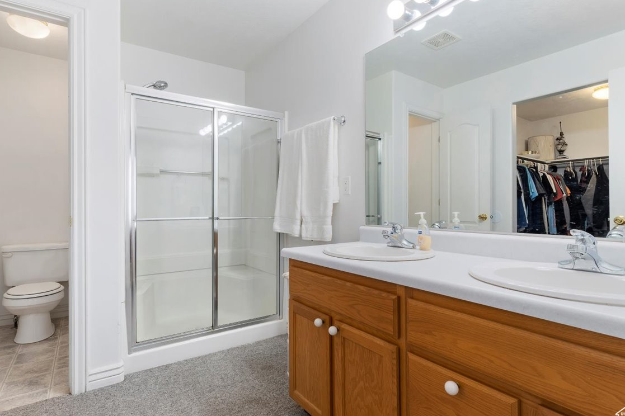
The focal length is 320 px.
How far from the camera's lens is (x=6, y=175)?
8.79 feet

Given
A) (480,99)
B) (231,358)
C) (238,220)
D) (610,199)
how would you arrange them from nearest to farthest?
(610,199), (480,99), (231,358), (238,220)

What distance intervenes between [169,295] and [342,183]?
4.91ft

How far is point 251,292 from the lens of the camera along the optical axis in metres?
2.66

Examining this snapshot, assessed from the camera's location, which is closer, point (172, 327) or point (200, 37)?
point (172, 327)

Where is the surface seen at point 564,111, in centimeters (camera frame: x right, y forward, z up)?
(92, 119, 35)

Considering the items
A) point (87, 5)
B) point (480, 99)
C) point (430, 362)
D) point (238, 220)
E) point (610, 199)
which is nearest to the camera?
point (430, 362)

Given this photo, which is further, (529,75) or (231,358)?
(231,358)

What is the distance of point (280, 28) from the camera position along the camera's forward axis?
253 centimetres

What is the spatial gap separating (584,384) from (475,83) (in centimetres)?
124

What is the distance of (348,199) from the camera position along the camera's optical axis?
81.8 inches

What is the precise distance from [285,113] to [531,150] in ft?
6.02

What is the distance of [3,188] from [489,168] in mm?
3633

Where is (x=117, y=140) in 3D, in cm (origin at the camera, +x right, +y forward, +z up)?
(-111, 180, 39)

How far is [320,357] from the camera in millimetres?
1330

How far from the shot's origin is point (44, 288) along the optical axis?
7.90ft

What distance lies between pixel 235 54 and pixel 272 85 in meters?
0.49

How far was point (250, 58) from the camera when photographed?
3055 mm

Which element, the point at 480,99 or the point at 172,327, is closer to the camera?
the point at 480,99

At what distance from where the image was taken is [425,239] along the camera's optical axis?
1461mm

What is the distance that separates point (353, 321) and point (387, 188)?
0.87m

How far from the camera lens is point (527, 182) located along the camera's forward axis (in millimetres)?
1299

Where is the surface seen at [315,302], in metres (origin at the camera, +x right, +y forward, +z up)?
(0.01, 1.37, -0.40)
